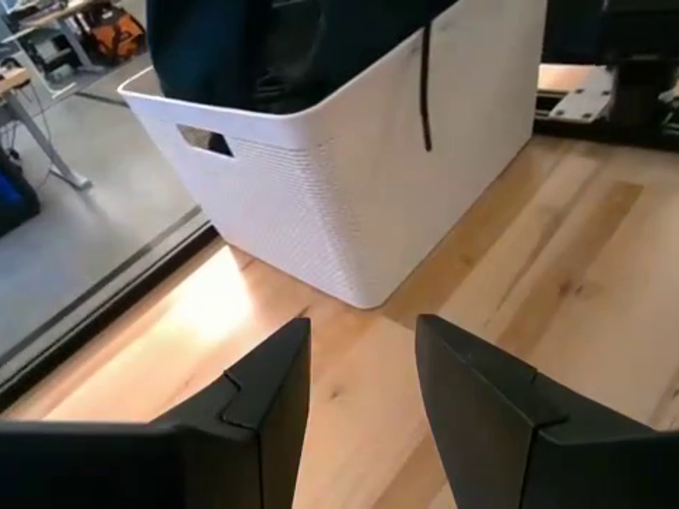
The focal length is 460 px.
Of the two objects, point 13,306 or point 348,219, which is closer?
point 348,219

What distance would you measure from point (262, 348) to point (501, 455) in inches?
1.72

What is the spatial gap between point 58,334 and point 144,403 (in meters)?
0.177

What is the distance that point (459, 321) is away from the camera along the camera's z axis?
16.37 inches

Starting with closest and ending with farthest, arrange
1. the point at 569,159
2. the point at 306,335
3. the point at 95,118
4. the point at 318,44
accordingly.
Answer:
the point at 306,335 → the point at 318,44 → the point at 569,159 → the point at 95,118

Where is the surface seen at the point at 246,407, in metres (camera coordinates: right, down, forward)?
(-0.013, 0.021, 0.063)

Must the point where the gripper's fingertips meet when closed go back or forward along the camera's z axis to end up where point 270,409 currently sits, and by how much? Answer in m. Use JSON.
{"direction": "back", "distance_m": 0.046}

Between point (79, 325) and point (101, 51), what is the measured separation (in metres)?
6.026

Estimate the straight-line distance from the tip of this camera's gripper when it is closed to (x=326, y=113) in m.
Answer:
0.225

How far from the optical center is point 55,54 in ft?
16.987

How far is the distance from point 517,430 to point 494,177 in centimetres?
51.9

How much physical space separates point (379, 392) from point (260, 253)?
0.226 meters

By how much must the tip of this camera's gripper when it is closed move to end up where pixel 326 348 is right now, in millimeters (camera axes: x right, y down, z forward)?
(-18, 69, 322)

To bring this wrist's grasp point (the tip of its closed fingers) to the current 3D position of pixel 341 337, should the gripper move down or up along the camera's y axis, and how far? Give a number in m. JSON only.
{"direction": "down", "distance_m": 0.059}

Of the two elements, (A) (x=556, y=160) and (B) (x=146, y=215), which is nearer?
(A) (x=556, y=160)

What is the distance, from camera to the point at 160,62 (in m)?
0.398

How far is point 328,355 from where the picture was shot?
0.425m

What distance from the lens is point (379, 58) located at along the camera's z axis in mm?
356

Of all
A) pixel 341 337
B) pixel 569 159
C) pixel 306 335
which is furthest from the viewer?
pixel 569 159

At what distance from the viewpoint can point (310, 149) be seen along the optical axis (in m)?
0.312

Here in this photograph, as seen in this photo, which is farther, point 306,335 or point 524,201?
point 524,201

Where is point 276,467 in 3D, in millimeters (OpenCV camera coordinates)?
(-10, 32, 68)

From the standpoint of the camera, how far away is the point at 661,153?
1.667 ft

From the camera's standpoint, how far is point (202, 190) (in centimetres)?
50.0

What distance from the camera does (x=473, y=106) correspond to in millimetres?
445

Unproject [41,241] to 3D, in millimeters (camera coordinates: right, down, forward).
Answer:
(-1812, -82, 2677)

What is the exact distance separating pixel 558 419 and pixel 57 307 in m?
2.501
